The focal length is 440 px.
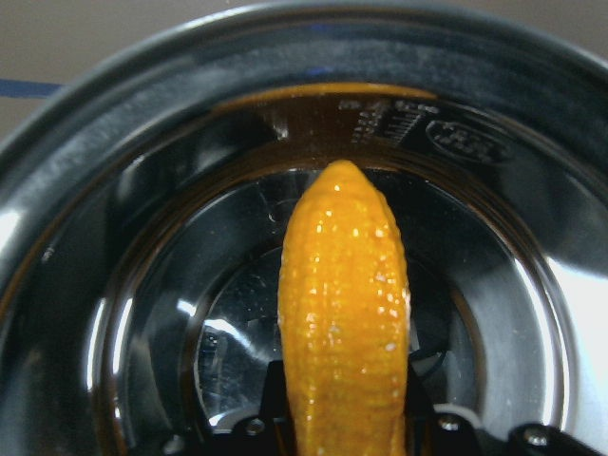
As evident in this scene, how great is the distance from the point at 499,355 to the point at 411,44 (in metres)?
0.149

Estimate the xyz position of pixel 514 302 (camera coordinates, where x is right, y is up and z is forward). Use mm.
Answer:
(91, -35, 196)

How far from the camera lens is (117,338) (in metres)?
0.179

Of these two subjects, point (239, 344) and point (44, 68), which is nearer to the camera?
point (239, 344)

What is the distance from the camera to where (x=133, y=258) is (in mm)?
168

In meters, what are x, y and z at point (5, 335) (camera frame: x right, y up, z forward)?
(-0.086, -0.031, 0.123)

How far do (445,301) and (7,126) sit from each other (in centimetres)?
25.4

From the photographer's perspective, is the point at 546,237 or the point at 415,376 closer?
the point at 415,376

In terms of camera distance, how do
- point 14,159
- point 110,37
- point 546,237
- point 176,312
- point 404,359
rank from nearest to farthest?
1. point 14,159
2. point 404,359
3. point 546,237
4. point 176,312
5. point 110,37

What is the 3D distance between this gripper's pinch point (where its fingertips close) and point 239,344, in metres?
0.057

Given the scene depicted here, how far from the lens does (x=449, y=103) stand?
0.130 metres

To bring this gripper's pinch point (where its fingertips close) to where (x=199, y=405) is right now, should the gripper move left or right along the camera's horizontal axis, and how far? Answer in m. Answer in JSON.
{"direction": "left", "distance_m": 0.059}

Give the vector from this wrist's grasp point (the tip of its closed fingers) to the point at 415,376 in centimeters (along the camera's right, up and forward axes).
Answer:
(2.3, 1.1, -1.7)

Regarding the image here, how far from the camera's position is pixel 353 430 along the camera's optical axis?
0.130m

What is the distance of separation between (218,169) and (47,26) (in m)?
0.161

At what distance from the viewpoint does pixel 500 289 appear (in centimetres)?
19.9

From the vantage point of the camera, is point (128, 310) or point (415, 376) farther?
point (128, 310)

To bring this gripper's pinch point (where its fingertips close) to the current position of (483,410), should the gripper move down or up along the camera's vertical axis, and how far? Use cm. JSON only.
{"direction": "down", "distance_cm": 2.4}

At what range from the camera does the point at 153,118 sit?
0.394 ft

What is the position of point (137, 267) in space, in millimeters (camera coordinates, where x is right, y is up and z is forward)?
(-68, -17, 173)

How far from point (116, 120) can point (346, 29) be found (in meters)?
0.066

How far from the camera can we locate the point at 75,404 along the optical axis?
164 millimetres

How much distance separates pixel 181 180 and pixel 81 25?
15.1 cm

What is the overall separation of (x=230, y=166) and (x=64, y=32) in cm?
15.3

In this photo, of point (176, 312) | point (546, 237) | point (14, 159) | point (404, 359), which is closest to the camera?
point (14, 159)

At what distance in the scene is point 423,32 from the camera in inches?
4.61

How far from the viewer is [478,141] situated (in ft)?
0.479
